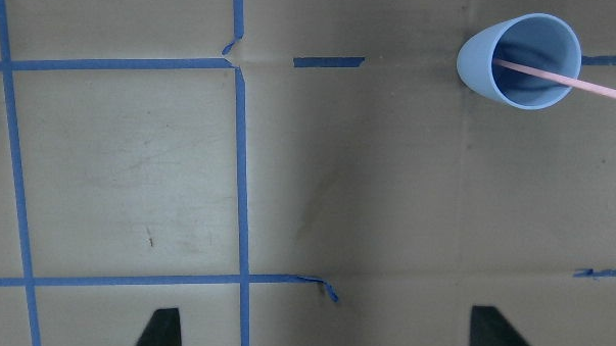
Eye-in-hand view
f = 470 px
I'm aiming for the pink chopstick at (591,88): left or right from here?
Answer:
Right.
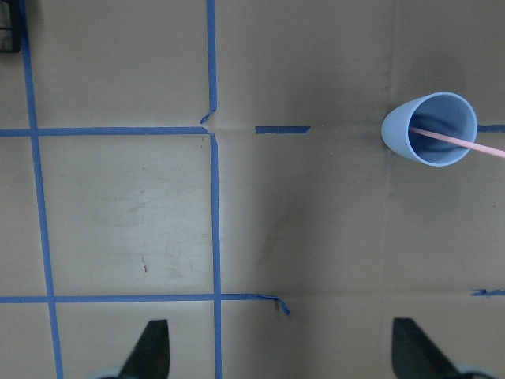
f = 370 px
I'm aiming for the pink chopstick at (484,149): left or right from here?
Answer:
Right.
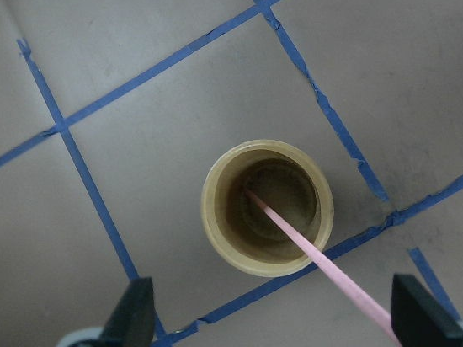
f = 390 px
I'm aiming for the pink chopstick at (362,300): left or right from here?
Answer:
Right.
